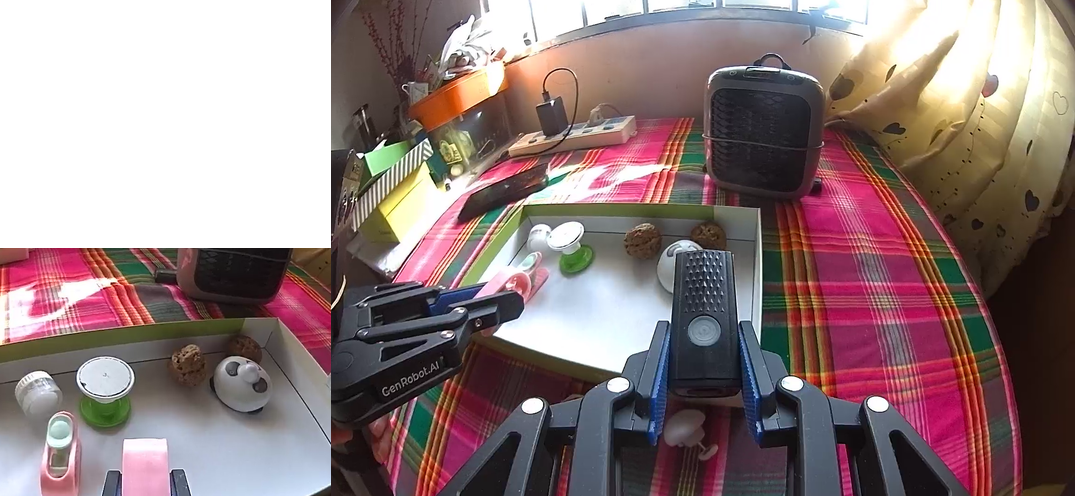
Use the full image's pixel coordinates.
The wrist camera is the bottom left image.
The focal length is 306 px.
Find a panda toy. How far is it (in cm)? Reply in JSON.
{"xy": [240, 383], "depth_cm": 20.7}
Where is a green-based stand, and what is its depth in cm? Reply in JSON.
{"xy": [105, 387], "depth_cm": 17.2}
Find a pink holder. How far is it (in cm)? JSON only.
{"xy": [61, 462], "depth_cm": 15.2}
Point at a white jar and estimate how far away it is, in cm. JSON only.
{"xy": [38, 391], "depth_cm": 17.4}
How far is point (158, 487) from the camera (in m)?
0.106
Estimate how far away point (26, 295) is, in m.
0.279
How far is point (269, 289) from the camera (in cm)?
28.3
